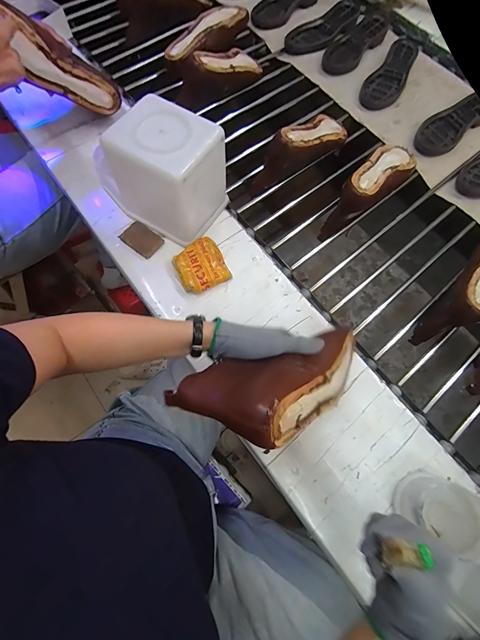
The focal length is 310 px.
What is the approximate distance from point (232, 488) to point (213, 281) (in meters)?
0.421

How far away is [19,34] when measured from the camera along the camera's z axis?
0.498 metres

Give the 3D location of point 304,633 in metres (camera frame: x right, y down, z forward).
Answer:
(0.094, 0.456, 0.449)

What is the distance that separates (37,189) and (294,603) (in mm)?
900

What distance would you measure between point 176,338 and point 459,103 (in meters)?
0.954

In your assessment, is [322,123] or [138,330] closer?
[138,330]

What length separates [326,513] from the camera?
0.437 m

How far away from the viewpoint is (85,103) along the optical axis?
2.049 ft

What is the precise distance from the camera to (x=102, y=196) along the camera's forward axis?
61.7 cm

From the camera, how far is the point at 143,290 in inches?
21.31

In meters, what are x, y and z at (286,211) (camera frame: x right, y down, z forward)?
(0.101, -0.237, 0.672)

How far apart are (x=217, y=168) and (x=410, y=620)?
599mm

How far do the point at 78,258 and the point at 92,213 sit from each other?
0.989 m

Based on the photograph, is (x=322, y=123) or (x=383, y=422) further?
(x=322, y=123)

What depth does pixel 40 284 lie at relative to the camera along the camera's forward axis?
3.340 feet

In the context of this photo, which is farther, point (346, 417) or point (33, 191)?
point (33, 191)

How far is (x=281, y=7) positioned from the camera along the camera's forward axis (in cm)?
92.5

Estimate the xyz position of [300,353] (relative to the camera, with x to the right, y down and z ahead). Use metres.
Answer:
(0.073, 0.041, 0.374)

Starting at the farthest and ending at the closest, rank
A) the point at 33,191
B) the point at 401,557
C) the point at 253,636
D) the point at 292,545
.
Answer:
1. the point at 33,191
2. the point at 292,545
3. the point at 253,636
4. the point at 401,557

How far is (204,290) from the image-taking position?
54.3 cm

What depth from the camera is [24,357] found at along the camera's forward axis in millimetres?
241

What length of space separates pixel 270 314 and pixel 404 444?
0.290 metres

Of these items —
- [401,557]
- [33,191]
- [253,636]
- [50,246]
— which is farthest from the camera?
[50,246]
